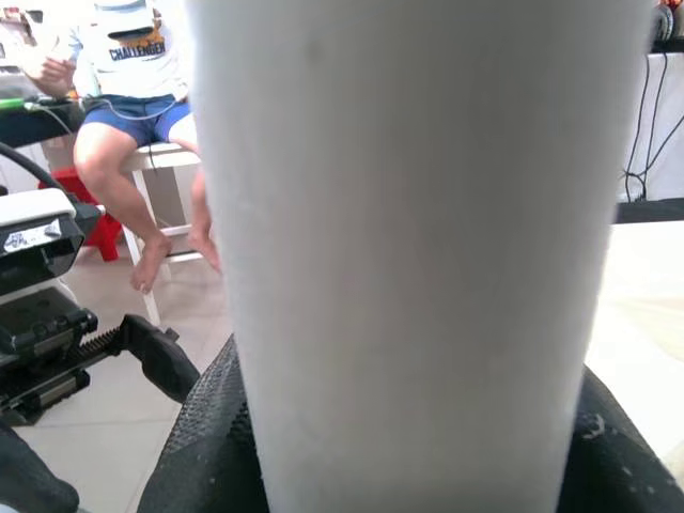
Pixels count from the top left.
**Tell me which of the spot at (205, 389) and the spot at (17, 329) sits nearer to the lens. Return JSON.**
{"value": "spot at (205, 389)"}

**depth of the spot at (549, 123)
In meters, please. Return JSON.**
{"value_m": 0.042}

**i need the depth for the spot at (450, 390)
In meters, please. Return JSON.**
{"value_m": 0.054}

